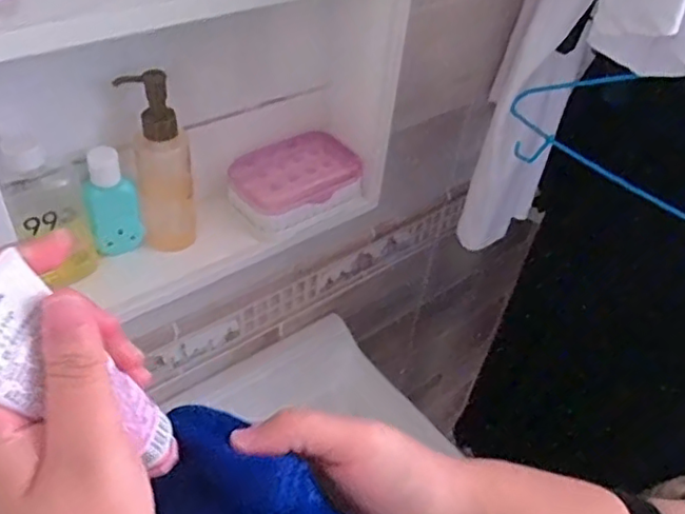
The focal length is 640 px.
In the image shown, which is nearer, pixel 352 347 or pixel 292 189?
pixel 292 189

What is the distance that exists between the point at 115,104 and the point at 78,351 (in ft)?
1.035

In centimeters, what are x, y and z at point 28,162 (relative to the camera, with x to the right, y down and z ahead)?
(-22.1, -6.6, 45.0)

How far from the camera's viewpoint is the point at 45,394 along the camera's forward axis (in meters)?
0.226

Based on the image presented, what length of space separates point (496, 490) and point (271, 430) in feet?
0.383

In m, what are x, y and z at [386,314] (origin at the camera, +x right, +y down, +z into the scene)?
(0.082, 0.108, 1.205)

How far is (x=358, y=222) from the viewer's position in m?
0.883

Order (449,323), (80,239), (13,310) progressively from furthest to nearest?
(449,323) > (80,239) > (13,310)

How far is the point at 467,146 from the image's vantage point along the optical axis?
869 mm

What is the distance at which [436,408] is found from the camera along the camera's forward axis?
1242 mm

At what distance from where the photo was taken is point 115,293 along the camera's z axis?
1.805 feet

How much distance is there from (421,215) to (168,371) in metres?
0.419

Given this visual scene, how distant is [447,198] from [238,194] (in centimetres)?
43.3

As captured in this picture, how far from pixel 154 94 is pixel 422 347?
83.9 cm

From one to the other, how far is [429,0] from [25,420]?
693 mm

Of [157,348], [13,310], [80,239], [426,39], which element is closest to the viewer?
[13,310]

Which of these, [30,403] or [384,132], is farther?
[384,132]

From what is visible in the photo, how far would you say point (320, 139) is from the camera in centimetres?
63.3

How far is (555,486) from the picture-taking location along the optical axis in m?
0.331

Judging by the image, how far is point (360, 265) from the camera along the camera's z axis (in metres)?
0.917

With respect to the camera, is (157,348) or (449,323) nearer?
(157,348)

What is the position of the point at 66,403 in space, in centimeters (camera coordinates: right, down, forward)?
(-9.5, 5.1, 22.1)

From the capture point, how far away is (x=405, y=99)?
844mm
